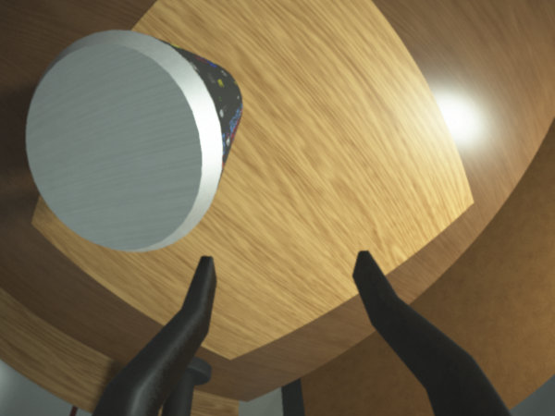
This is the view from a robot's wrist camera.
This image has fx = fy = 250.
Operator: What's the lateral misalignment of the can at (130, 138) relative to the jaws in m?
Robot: left: 0.041
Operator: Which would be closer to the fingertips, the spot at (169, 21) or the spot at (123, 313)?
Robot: spot at (169, 21)
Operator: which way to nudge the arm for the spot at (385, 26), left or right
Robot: right
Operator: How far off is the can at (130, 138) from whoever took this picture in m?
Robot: 0.053
